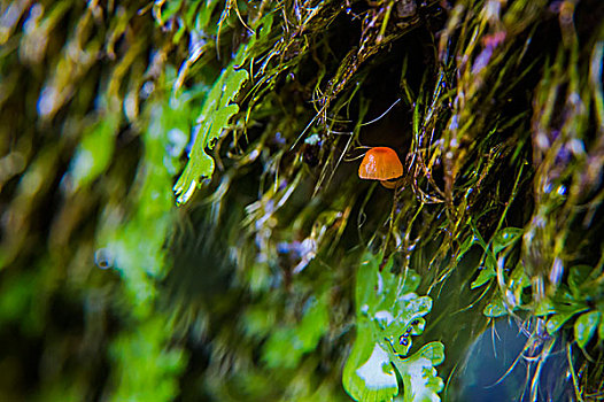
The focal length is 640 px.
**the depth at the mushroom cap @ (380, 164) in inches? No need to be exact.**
4 in

